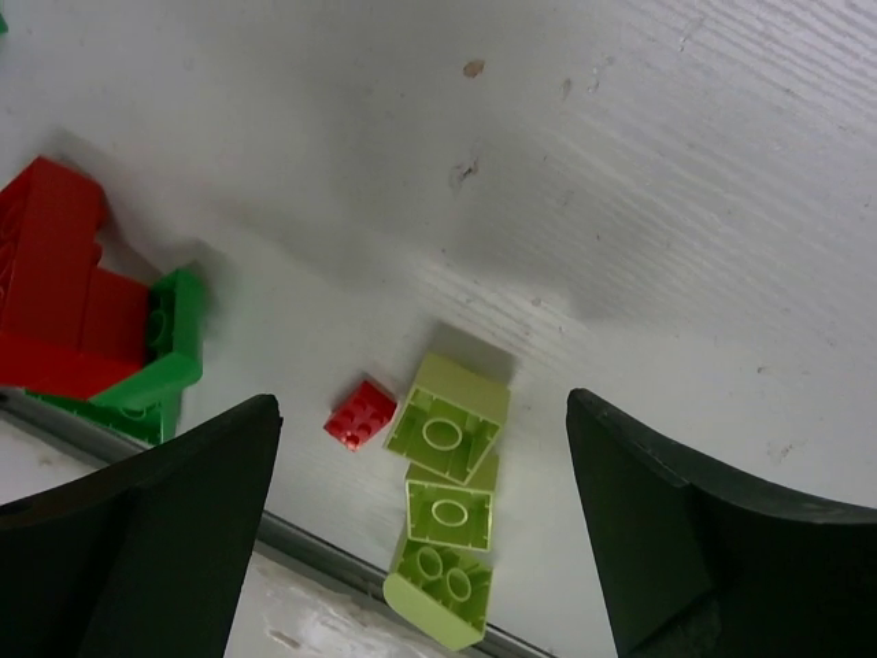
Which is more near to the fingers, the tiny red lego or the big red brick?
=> tiny red lego
